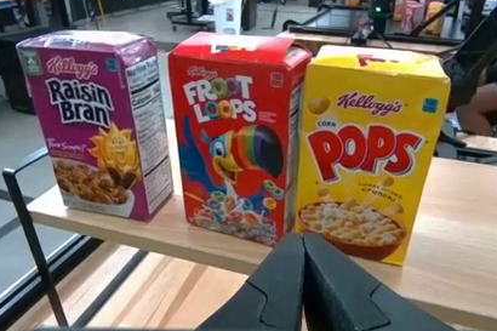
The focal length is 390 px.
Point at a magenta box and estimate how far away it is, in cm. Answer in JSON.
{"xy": [90, 67], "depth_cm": 23.2}
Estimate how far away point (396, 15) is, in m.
1.75
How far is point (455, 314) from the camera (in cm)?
22.4
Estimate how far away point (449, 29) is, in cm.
173.1
